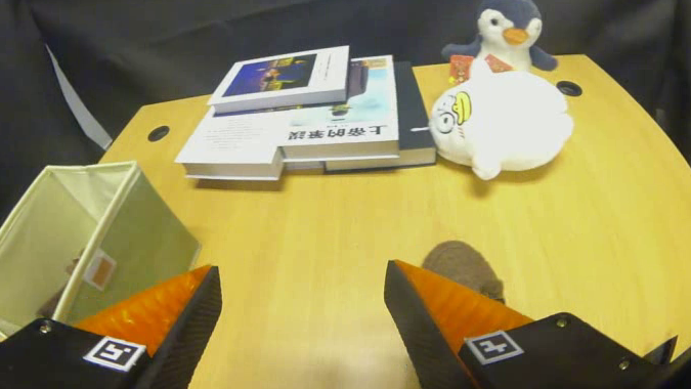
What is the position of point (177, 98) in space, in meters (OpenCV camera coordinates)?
(-0.465, -0.294, 0.812)

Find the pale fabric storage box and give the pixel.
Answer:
[78, 245]

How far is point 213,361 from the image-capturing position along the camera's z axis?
0.322 meters

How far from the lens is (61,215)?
36.8 centimetres

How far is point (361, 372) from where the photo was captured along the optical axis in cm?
30.2

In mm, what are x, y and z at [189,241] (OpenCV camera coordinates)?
(-205, 79, 417)

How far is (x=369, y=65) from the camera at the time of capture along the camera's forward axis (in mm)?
558

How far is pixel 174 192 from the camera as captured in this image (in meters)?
0.513

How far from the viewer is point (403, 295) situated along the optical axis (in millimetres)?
133

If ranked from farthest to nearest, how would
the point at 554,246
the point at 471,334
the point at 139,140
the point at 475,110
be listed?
the point at 139,140 → the point at 475,110 → the point at 554,246 → the point at 471,334

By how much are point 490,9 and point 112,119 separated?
3.624 ft

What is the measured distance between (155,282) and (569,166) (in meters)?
0.569

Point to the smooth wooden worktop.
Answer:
[590,241]

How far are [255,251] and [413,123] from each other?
29.9cm

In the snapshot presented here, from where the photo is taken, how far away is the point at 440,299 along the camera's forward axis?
0.118 meters

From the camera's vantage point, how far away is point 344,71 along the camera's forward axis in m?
0.502

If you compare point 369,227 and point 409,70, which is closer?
point 369,227

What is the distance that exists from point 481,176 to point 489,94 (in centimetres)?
11.9

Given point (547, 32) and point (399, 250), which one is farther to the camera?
point (547, 32)
